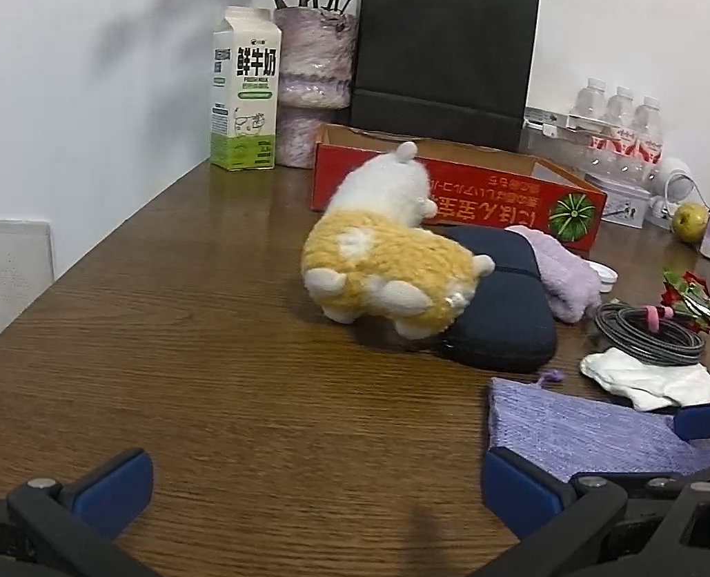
the spot at (361, 47) camera depth	67.7 cm
the spot at (531, 325) camera depth	28.3 cm
the spot at (359, 81) camera depth	69.5 cm
the spot at (283, 40) camera depth	65.7 cm
the spot at (501, 233) camera depth	37.3 cm
